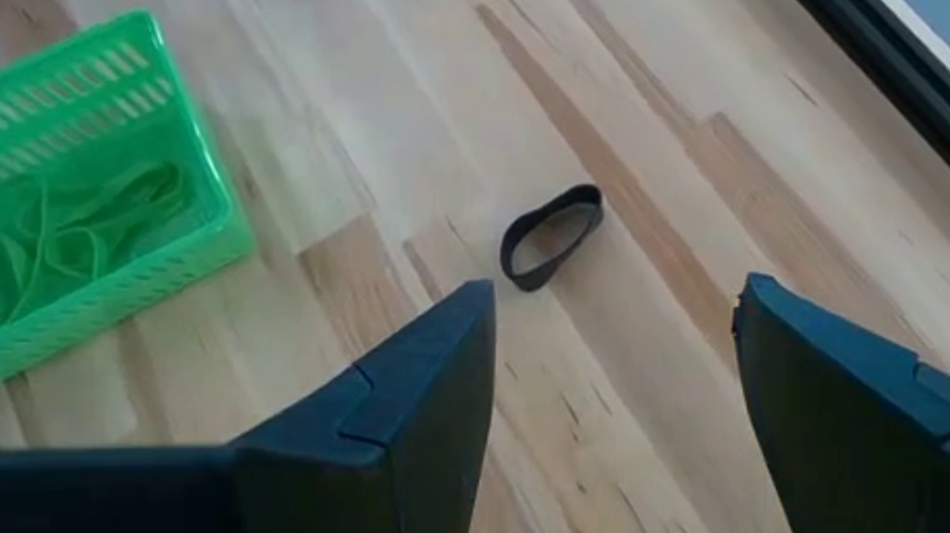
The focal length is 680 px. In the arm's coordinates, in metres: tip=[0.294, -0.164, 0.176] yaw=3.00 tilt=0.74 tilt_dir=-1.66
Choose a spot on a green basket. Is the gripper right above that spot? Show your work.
Green basket: at (84, 110)
Where the gripper would land: (606, 398)
Offset right in the image: about -0.237 m
Offset up in the image: about 0.122 m
Image right, in the arm's axes = (cos(yaw), sin(yaw)) = (cos(3.00), sin(3.00)) = (-0.990, 0.141)
Image up, in the arm's axes = (-sin(yaw), cos(yaw)) = (-0.141, -0.990)
Move = offset right * image right + offset up * image up = -0.237 * (-0.990, 0.141) + 0.122 * (-0.141, -0.990) = (0.217, -0.154) m
Target = tip + move = (0.294, -0.164) + (0.217, -0.154) = (0.511, -0.318) m
Distance to move = sqrt(0.217^2 + (-0.154)^2) = 0.266 m
Lined up (within 0.02 m)? 0.266 >= 0.02, so no
